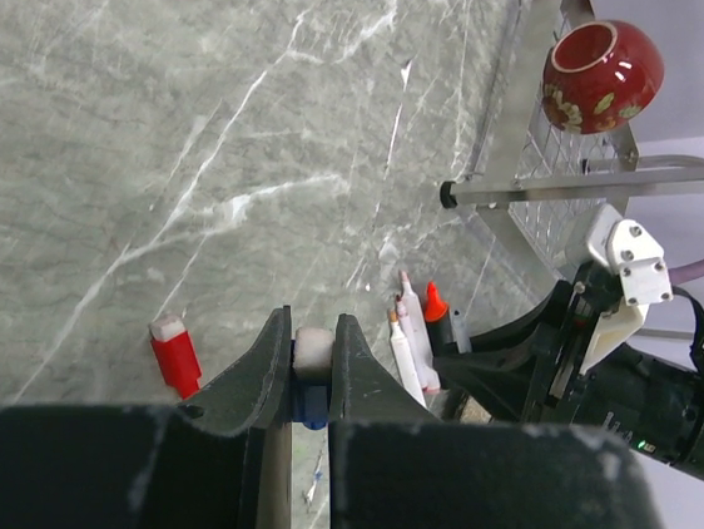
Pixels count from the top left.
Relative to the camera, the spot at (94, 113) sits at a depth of 7.5 inches.
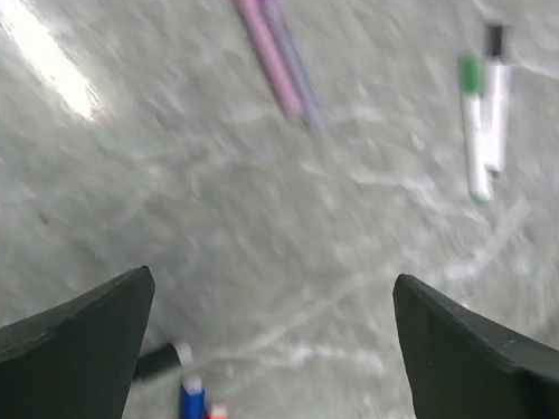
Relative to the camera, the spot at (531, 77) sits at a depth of 15.5 inches.
